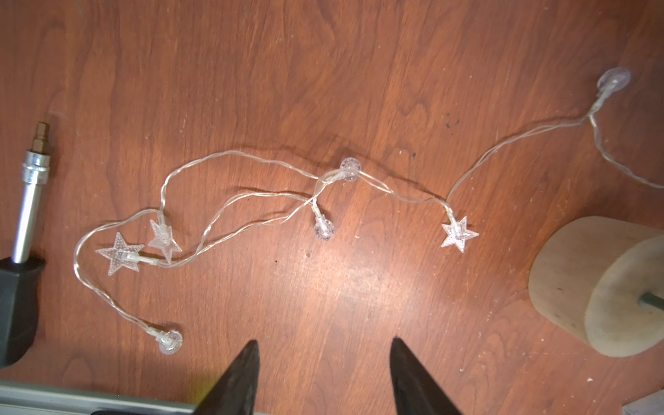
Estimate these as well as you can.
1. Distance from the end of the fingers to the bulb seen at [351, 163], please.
approximately 11.6 centimeters
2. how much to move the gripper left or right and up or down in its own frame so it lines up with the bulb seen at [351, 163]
1.8 centimeters to the right / 4.1 centimeters up
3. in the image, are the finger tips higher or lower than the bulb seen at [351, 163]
lower
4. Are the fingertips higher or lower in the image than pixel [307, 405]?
higher
